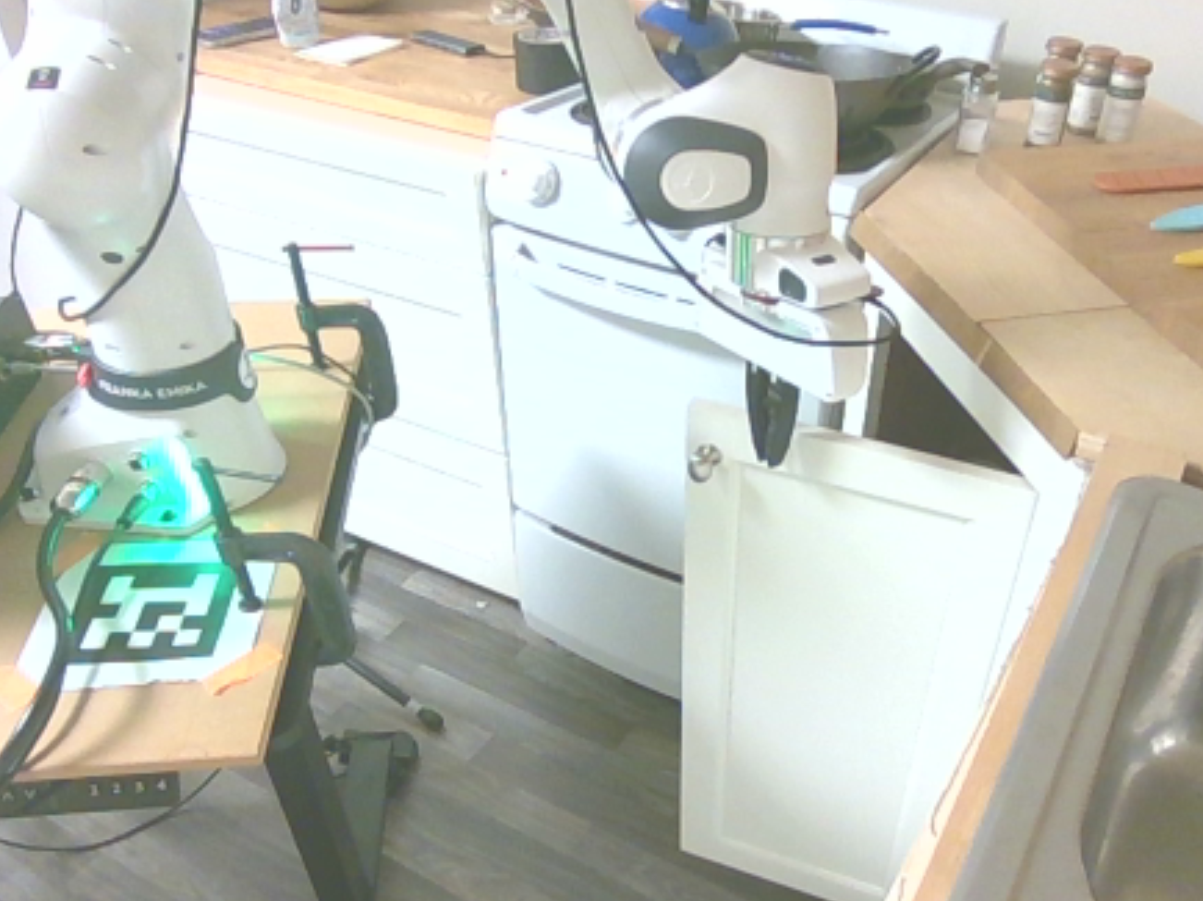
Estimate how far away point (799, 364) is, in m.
0.913
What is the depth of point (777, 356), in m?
0.934
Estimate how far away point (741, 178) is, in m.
0.823
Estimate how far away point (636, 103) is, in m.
0.868
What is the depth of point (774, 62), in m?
0.821
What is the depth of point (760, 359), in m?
0.955
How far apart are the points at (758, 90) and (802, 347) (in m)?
0.204
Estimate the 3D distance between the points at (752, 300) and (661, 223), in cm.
11.7
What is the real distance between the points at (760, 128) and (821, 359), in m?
0.184
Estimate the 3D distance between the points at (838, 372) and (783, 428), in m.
0.122
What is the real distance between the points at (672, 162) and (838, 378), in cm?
21.3
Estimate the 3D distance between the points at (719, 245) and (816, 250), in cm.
12.6
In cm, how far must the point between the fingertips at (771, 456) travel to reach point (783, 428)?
3.7
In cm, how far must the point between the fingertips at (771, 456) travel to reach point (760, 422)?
3.8
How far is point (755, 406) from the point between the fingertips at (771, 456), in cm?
5.2
